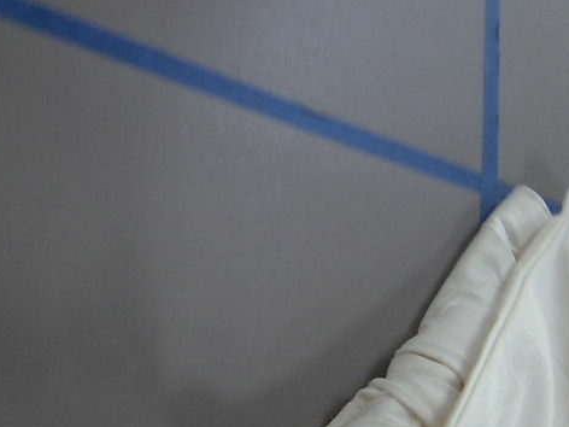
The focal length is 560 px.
**Question:** Quick one: depth of the surface at (159, 86), in metres?
**Answer:** 0.212m

**Question:** Quick one: depth of the surface at (511, 270), in metres?
**Answer:** 0.261m

**Question:** Quick one: depth of the surface at (107, 396), in metres?
**Answer:** 0.182m

